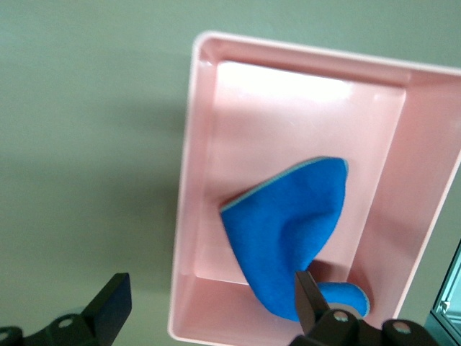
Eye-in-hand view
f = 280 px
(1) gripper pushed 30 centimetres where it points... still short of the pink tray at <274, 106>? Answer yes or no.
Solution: No
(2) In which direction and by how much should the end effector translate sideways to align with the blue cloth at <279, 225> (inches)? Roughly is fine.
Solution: Right: 3 inches
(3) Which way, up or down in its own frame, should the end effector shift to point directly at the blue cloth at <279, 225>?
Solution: Down
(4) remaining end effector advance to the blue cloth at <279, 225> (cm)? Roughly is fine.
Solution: About 19 centimetres
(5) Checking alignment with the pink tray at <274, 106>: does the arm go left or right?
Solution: Right
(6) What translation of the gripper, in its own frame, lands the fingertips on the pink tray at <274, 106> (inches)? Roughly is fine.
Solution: Right: 2 inches, up: 5 inches, forward: 7 inches
